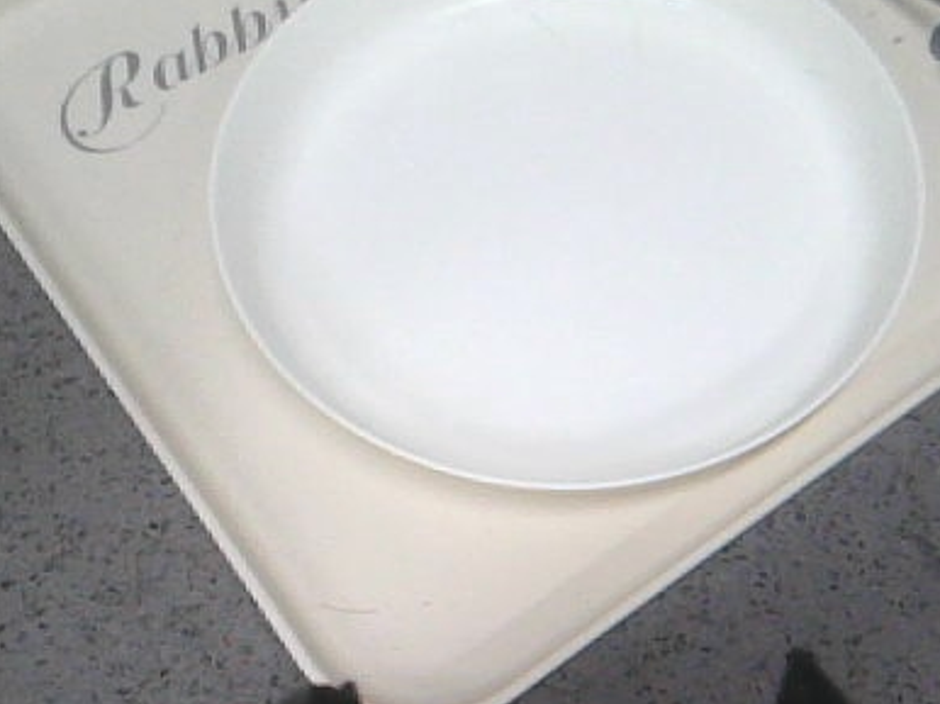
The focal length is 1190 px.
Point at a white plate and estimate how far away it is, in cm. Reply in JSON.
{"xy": [561, 225], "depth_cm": 32.8}
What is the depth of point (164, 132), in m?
0.343
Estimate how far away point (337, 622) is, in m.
0.281
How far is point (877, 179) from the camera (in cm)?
32.3
